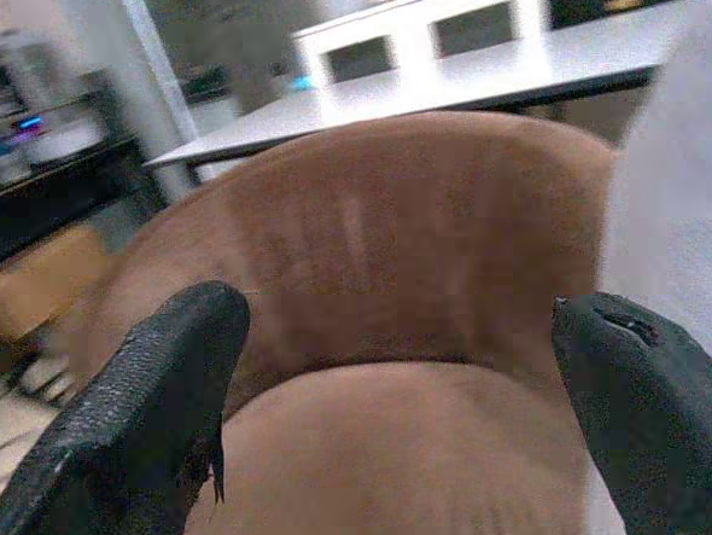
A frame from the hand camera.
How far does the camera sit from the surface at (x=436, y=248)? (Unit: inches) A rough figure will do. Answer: About 27 inches.
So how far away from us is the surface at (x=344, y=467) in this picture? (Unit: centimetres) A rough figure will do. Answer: It's about 61 centimetres away.
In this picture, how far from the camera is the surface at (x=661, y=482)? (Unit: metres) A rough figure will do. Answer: The depth is 0.07 metres.
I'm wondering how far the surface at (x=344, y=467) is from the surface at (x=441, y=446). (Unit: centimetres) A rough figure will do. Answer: roughly 12 centimetres
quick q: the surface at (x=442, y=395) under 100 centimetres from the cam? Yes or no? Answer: Yes
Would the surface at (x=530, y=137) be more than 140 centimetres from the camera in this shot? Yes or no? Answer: No
